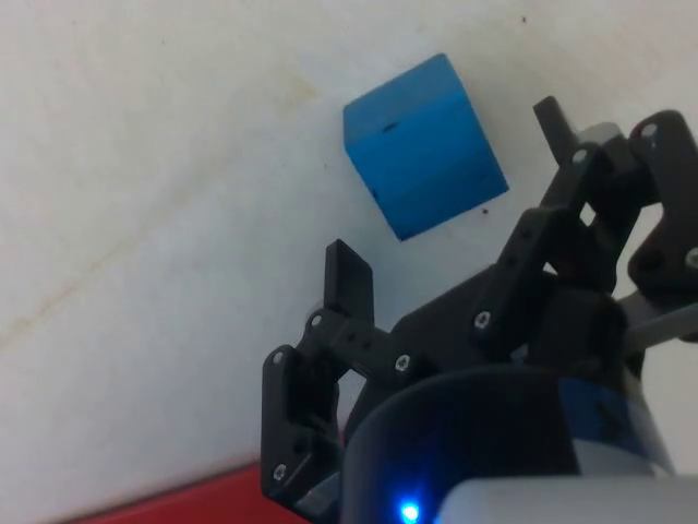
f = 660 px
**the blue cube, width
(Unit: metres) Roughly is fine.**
The blue cube has a width of 0.05 meters.

